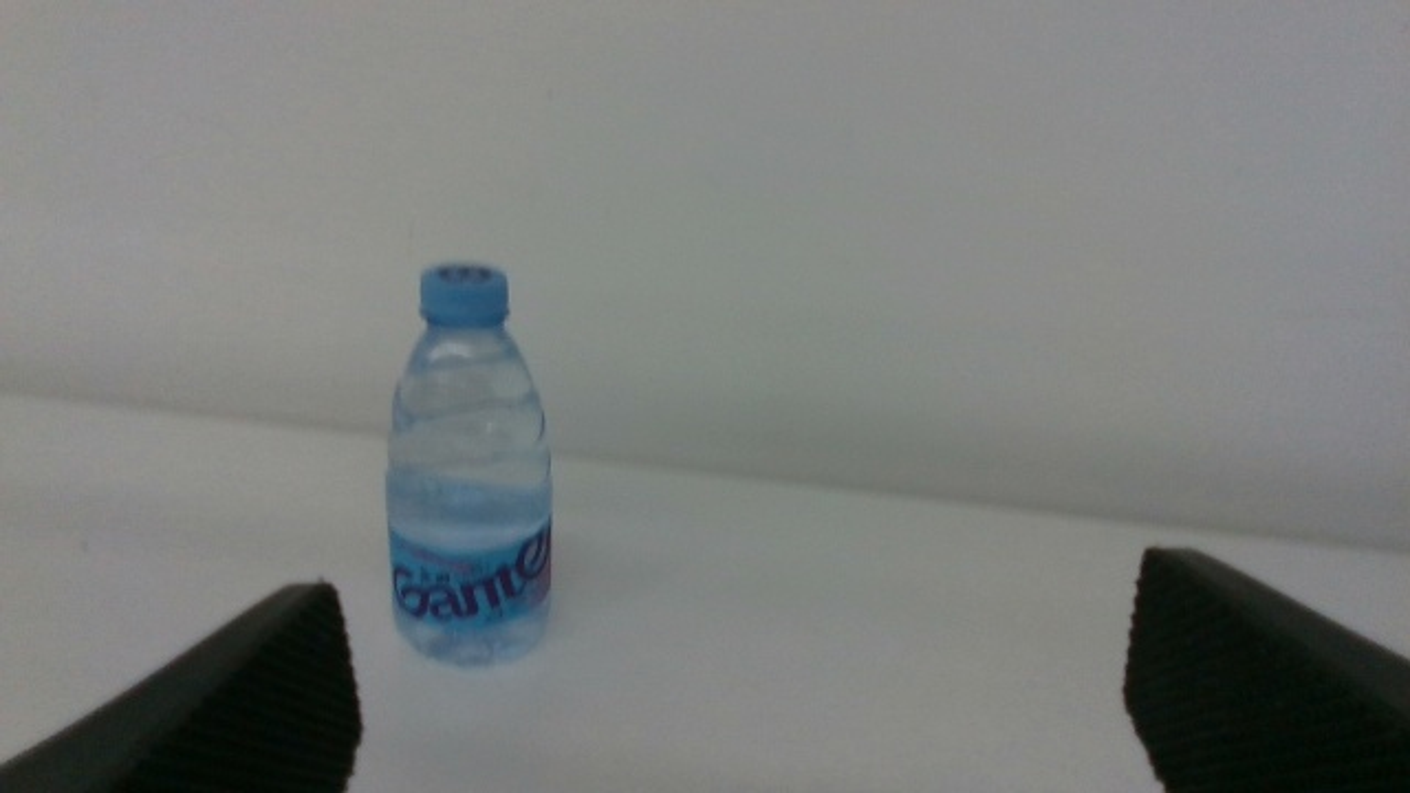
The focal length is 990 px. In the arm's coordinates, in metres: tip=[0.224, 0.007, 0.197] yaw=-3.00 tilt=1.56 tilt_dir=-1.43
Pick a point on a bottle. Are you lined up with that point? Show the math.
Bottle: at (468, 443)
Spot straight below the gripper: below the image
Gap right in the image ~ -0.085 m
Gap up in the image ~ 0.244 m
Image right, in the arm's axes = (cos(yaw), sin(yaw)) = (cos(-3.00), sin(-3.00)) = (-0.990, -0.141)
Image up, in the arm's axes = (-sin(yaw), cos(yaw)) = (0.141, -0.990)
Move = gap right * image right + gap up * image up = -0.085 * (-0.990, -0.141) + 0.244 * (0.141, -0.990) = (0.119, -0.230) m
Goal = tip + move = (0.224, 0.007) + (0.119, -0.230) = (0.343, -0.223) m
Distance to move = sqrt(0.119**2 + (-0.230)**2) = 0.259 m
Lined up (within 0.02 m)? 0.259 >= 0.02, so no
